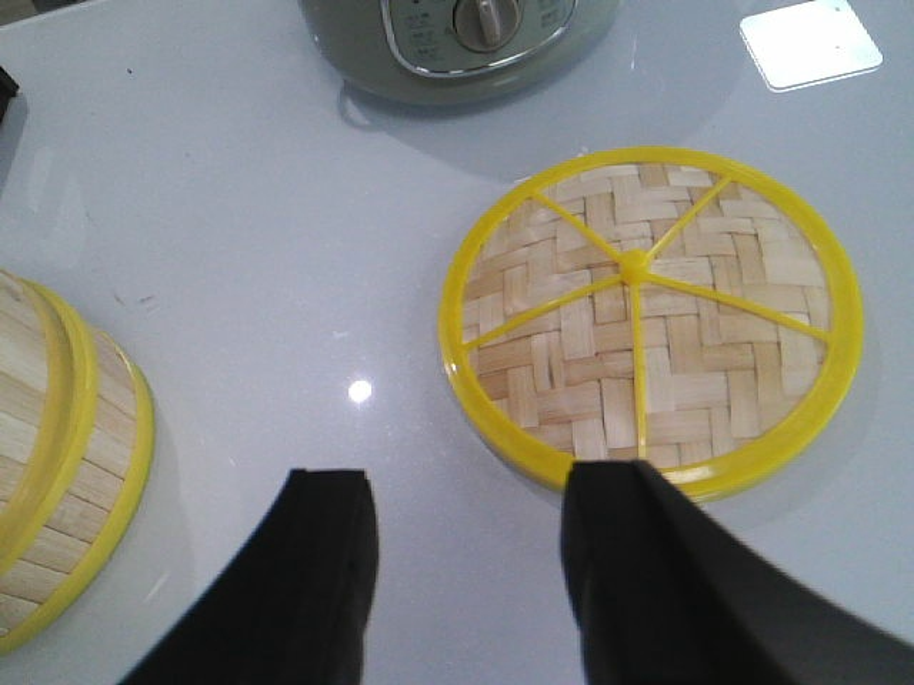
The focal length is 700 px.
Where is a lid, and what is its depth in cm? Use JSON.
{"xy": [651, 314], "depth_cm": 35.6}
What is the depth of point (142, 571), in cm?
38.2
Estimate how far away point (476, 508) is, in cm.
36.2
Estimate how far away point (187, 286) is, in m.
0.484
